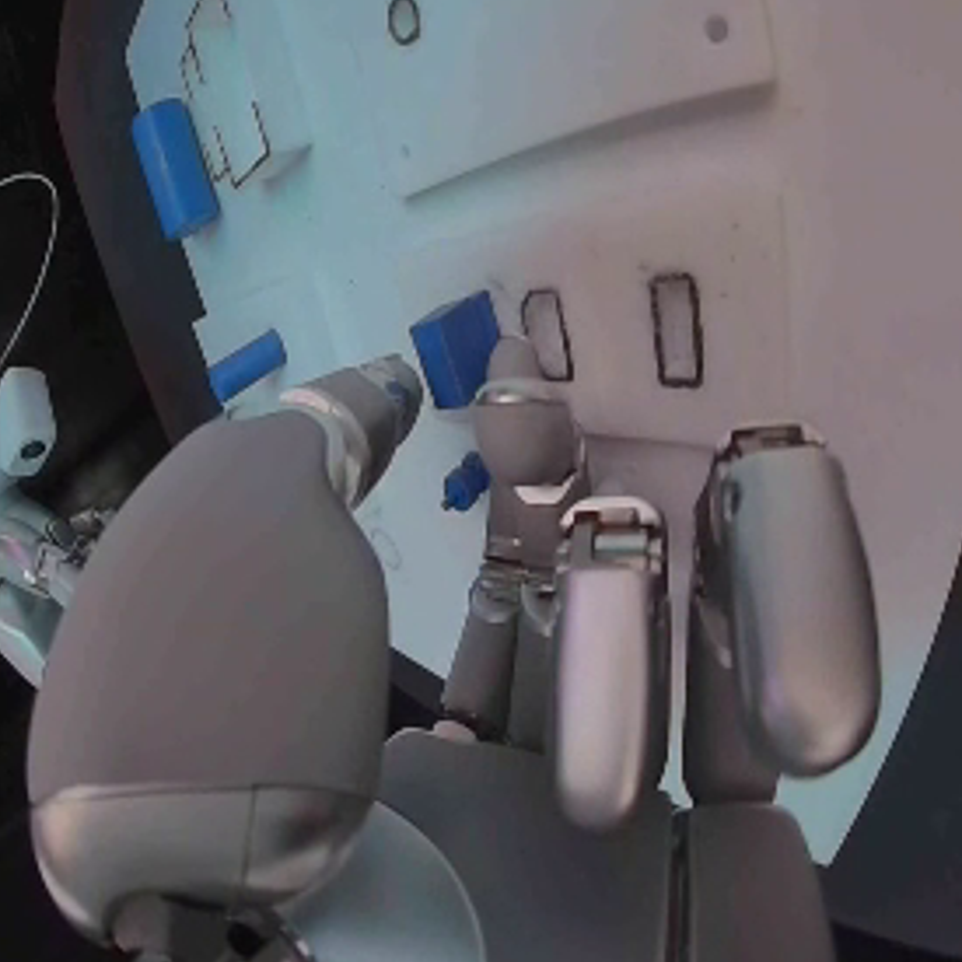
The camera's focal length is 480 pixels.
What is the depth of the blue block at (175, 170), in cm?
22.9
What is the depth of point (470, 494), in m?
0.18
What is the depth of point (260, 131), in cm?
16.1
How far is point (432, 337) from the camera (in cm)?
13.5
